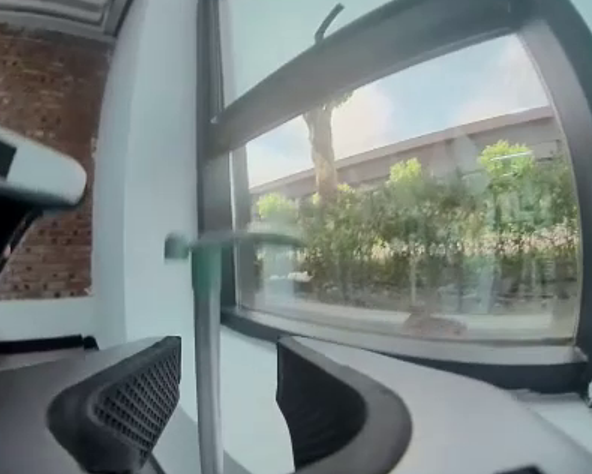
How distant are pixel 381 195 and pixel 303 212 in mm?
209

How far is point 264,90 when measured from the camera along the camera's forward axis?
1.834 feet

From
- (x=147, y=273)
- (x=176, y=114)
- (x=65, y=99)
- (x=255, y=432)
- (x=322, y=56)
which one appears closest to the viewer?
(x=255, y=432)

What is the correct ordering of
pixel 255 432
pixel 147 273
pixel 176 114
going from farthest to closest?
pixel 176 114 > pixel 147 273 > pixel 255 432

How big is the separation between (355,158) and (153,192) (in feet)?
1.803

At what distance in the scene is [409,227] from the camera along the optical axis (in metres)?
0.473

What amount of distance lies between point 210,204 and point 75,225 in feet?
3.915

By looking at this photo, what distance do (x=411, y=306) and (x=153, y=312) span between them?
24.92 inches

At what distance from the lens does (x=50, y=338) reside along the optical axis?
0.781 metres

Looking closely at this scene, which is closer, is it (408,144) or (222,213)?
(408,144)

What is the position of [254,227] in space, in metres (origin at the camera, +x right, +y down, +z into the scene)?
(-0.136, -0.032, 0.734)

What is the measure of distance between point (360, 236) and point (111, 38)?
2.456 metres

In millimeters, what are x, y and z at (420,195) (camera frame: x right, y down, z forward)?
(257, -80, 457)

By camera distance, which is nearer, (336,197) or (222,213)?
(336,197)

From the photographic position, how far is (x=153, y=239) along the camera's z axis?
0.541 metres

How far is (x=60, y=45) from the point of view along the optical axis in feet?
2.523

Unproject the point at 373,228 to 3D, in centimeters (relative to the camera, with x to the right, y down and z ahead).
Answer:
(17.5, -1.7, 51.9)

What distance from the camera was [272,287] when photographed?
0.699m

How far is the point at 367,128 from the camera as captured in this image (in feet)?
1.661

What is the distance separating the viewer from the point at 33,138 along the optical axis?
0.744 metres

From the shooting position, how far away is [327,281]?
1.935 feet

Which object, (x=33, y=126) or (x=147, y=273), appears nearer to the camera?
(x=147, y=273)

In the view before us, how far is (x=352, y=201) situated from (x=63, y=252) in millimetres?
1635
